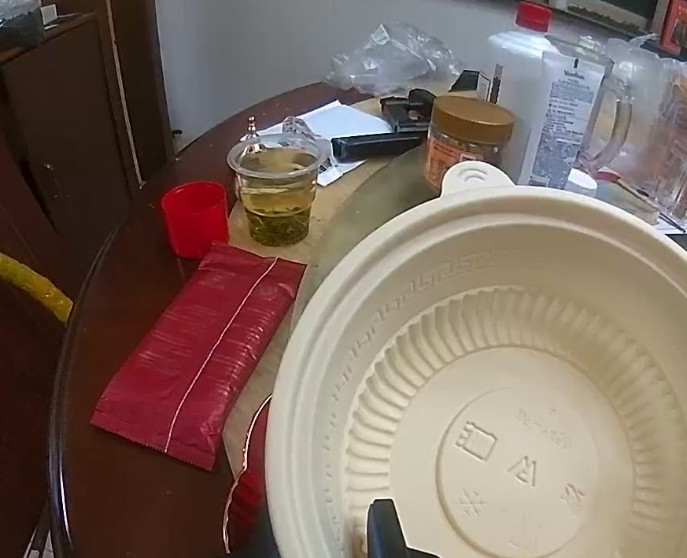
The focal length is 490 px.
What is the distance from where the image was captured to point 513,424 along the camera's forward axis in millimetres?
142

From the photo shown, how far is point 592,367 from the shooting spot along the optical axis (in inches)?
5.75

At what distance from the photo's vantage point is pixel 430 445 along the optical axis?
138mm

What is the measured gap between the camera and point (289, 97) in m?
0.660

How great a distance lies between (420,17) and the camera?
4.633 ft

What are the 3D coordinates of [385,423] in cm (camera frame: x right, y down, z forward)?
(1.3, 4.2, 13.7)

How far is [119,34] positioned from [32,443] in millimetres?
1252

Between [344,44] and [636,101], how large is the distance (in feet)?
4.109

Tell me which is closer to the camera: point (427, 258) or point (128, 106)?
point (427, 258)

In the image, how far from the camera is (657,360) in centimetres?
13.3

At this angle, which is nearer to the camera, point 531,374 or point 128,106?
point 531,374

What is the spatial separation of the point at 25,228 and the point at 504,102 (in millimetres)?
1001

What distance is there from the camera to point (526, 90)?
0.358 meters

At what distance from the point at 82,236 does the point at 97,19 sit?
0.632m

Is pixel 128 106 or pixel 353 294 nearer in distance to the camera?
pixel 353 294

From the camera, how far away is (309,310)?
11.7cm

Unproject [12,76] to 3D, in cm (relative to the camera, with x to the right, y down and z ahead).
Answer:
(-71.7, -50.6, 83.9)

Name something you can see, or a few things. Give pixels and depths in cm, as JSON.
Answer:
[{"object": "brown jar", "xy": [468, 143], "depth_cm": 37.7}, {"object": "flat red packet", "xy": [205, 352], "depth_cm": 29.1}, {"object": "red cup", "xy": [193, 219], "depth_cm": 36.9}]
